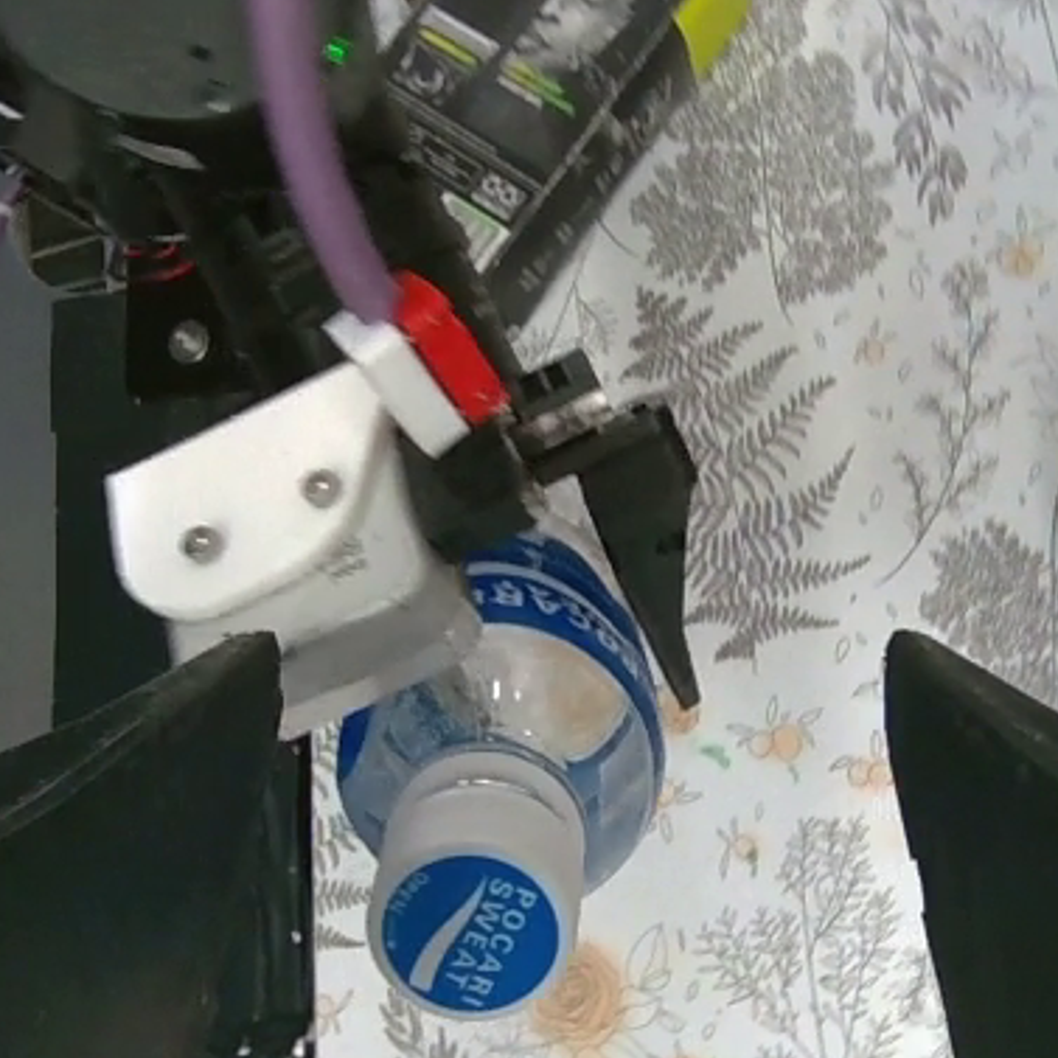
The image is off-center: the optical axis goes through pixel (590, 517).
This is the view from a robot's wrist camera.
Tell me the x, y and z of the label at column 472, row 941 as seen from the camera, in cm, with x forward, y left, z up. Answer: 15.0, 1.6, -5.8
